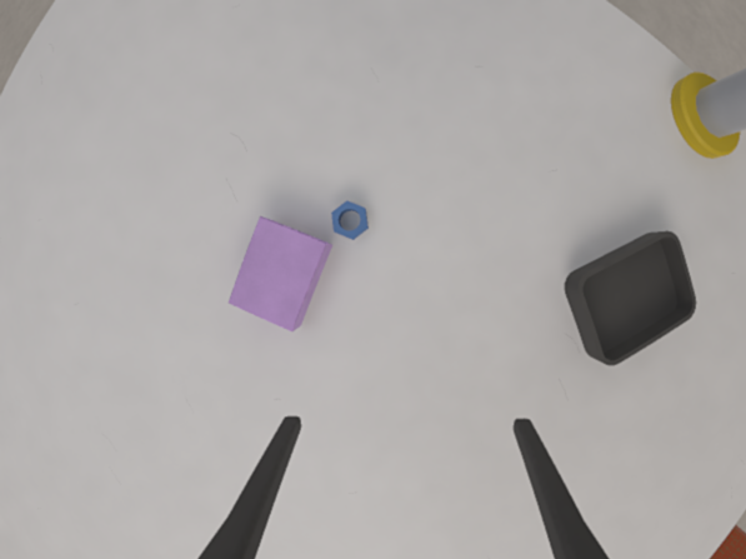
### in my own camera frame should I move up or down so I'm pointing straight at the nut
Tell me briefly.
Should be up.

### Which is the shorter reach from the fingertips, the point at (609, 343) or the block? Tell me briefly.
Nearer: the block

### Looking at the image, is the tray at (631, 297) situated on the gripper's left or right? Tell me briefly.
My answer: right.

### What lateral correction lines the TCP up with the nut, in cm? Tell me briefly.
Looks like 5.2 cm left.

